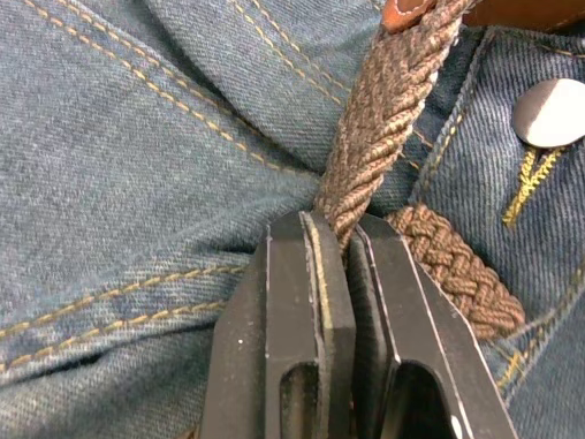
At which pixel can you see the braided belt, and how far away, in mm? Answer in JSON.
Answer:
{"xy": [385, 111], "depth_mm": 77}

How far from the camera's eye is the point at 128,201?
96mm

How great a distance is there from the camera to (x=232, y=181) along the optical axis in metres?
0.104

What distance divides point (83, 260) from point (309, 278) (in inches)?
1.93

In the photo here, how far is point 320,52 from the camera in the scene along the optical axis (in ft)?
0.390

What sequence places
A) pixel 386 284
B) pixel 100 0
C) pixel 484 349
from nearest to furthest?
pixel 386 284 < pixel 484 349 < pixel 100 0

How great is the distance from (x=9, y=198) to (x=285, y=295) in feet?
0.212

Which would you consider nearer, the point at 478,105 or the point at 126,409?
the point at 126,409

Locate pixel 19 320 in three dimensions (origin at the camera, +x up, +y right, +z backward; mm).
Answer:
(-18, -48, -78)

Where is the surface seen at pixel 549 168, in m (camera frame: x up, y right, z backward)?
(0.010, 0.050, -0.088)

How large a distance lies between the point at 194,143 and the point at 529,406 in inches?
3.62

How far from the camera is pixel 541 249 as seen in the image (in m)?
0.086

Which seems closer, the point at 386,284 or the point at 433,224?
the point at 386,284

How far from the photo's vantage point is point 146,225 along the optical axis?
95 mm

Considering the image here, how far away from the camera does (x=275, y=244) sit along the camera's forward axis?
0.234ft

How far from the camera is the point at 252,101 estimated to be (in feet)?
0.351

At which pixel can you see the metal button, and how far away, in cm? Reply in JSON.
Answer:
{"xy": [554, 111], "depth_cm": 8.9}

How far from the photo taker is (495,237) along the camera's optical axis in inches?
3.56
